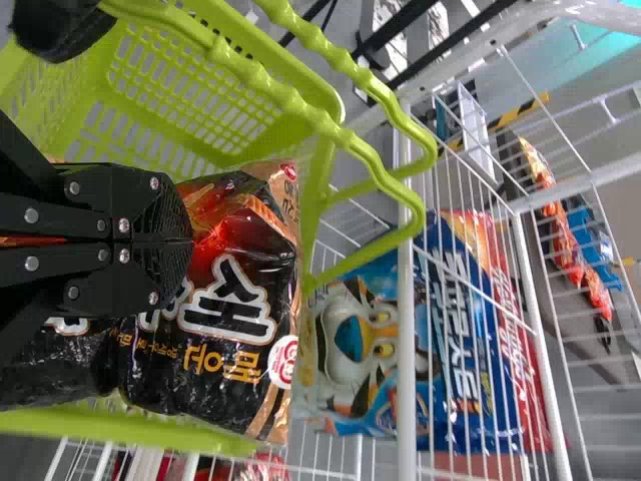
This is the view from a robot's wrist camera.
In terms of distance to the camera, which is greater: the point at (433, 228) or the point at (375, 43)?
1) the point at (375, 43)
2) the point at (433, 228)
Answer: 1
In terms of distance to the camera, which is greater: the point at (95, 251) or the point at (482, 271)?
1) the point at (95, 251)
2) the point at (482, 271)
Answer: 2
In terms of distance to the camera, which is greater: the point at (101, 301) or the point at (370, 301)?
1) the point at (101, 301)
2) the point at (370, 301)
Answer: 2
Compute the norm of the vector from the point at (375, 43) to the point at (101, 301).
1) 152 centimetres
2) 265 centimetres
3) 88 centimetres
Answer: 2
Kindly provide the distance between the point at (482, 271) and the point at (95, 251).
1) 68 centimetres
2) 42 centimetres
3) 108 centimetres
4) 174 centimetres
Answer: 2
